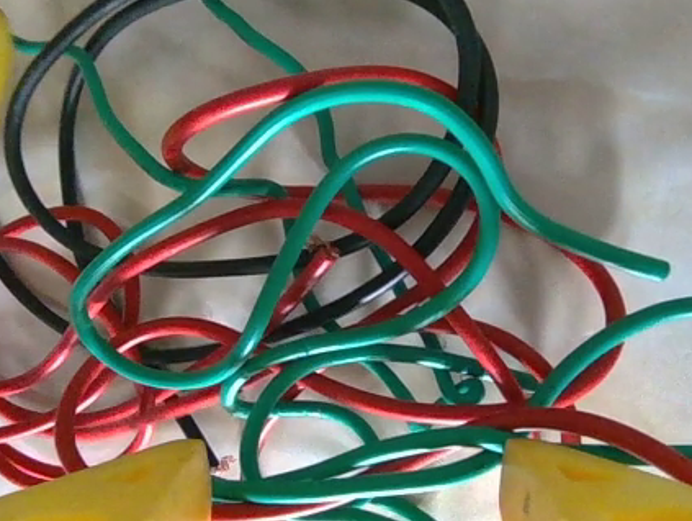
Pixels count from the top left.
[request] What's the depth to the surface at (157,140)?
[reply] 13.5 cm
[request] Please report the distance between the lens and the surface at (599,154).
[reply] 10.5 cm
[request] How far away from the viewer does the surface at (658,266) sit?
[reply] 10.0 cm
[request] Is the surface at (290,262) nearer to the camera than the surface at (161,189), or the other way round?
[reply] the surface at (290,262)
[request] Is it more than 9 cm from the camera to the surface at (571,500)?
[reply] no
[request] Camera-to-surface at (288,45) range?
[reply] 12.1 cm
